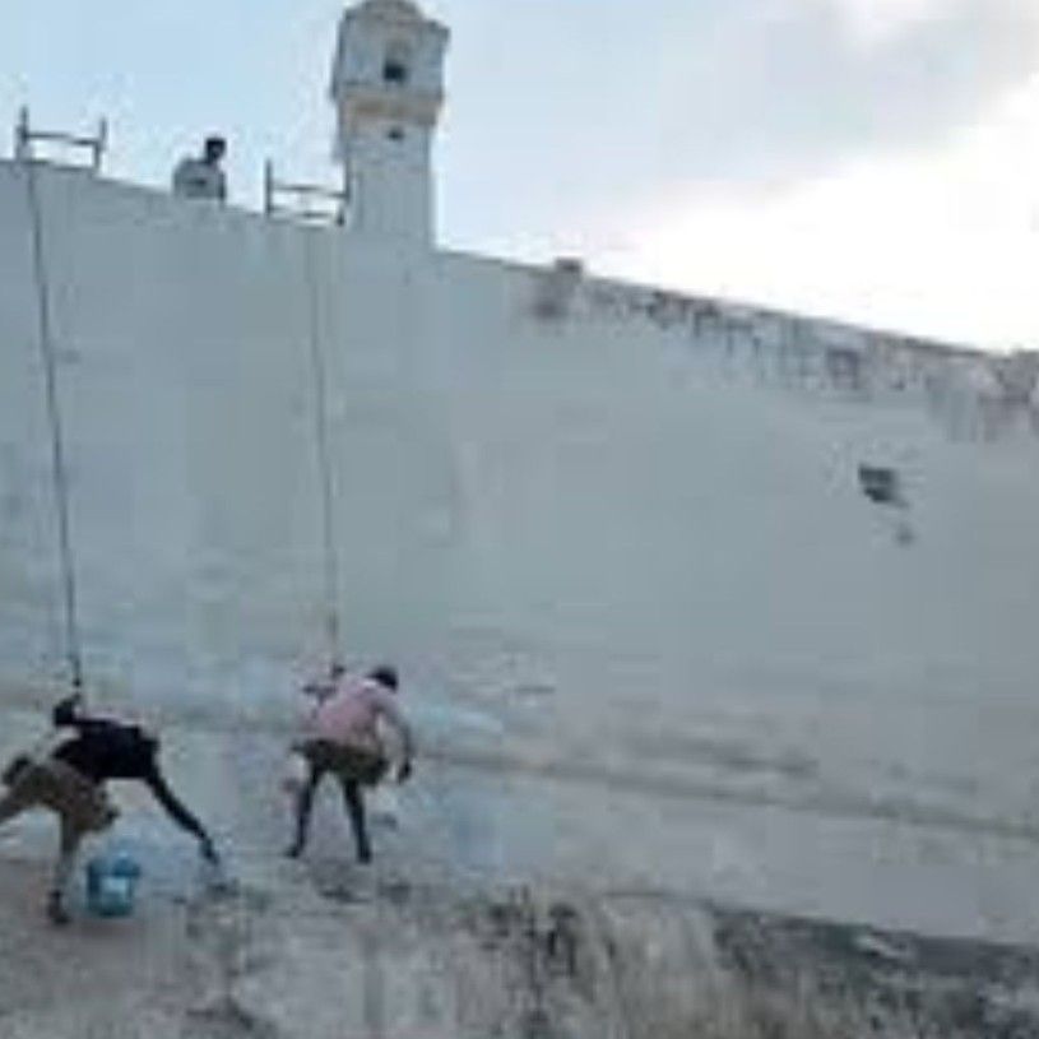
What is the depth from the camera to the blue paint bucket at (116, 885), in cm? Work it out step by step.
Edges: (112, 841), (112, 919)
Real span parallel to the image plane ~ 30.8 cm
Apparent span = 919 - 841 = 78 px
Focal length ~ 2250 px
Depth = focal length * real span / apparent span = 2250 * 30.8 / 78 = 888.5 cm
